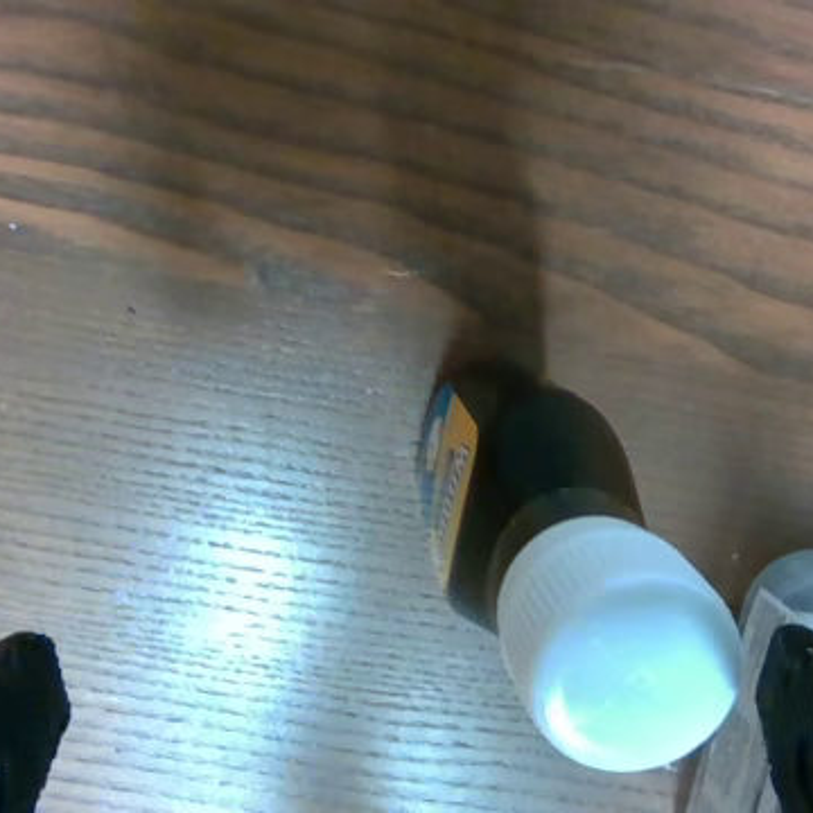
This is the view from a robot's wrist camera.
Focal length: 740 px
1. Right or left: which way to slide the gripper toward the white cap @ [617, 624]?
right
